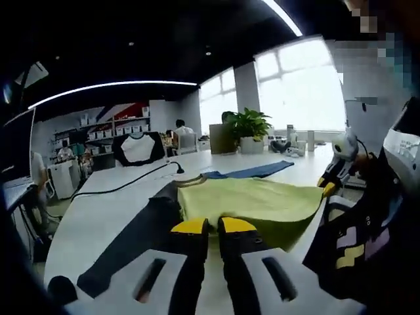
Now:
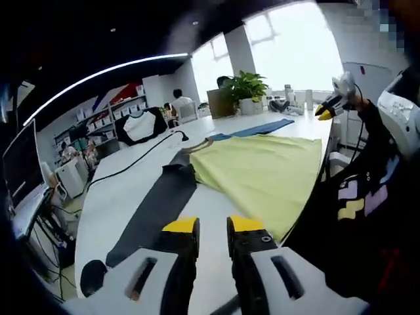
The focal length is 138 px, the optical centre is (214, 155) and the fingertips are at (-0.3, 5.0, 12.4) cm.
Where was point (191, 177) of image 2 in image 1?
[176, 213]
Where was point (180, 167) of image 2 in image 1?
[168, 201]
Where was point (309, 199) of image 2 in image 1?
[308, 251]
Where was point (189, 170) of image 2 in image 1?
[175, 206]
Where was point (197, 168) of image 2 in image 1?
[184, 205]
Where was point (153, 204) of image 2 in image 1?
[132, 236]
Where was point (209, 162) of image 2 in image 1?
[197, 201]
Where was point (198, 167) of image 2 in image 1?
[184, 204]
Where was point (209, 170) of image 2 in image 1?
[196, 211]
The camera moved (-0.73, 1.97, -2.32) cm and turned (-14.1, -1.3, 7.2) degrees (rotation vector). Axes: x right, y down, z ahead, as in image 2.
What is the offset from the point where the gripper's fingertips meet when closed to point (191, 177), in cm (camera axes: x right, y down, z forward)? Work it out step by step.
Match in image 1: (176, 213)
Lens distortion: small
With the camera's turn undone = (176, 213) rotated by (14.1, 1.3, -7.2) degrees = (187, 180)
Shift in x = 187 - 191 = -4 px, too small to triangulate
Depth ~ 32.7 cm
Right of the camera ~ -5.6 cm
Down from the camera ~ 5.3 cm
From the fingertips = (right, down, depth) - fingertips = (-5.6, 5.3, 32.7) - (-0.3, 5.0, 12.4) = (-5.3, 0.3, 20.3) cm
Between the fingers? no
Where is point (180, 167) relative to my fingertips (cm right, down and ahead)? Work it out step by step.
Match in image 1: (168, 201)
Lens distortion: small
With the camera's turn undone = (168, 201) rotated by (14.1, 1.3, -7.2) degrees = (177, 170)
Shift in x = 177 - 180 = -3 px, too small to triangulate
Depth ~ 37.5 cm
Right of the camera ~ -9.4 cm
Down from the camera ~ 3.3 cm
From the fingertips = (right, down, depth) - fingertips = (-9.4, 3.3, 37.5) - (-0.3, 5.0, 12.4) = (-9.1, -1.7, 25.1) cm
Between the fingers? no
